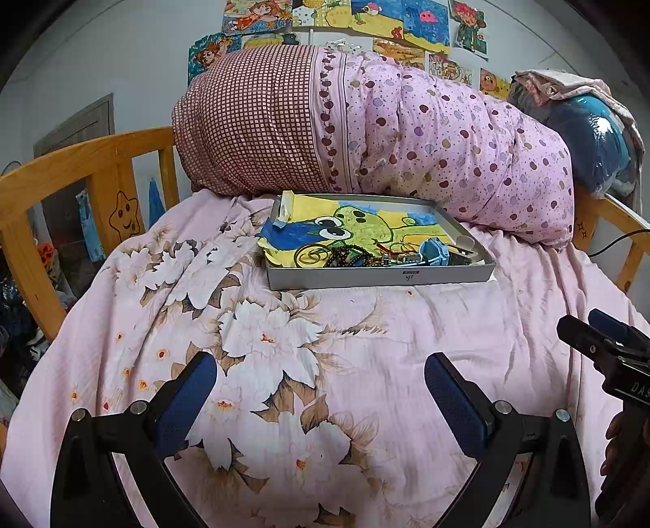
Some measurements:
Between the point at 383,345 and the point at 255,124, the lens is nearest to the point at 383,345.
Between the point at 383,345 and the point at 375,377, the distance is 4.0 centimeters.
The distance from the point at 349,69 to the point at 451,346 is 51.7 centimeters.
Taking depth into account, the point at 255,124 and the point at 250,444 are 50.7 centimeters apart.
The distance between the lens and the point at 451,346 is 23.4 centimeters.
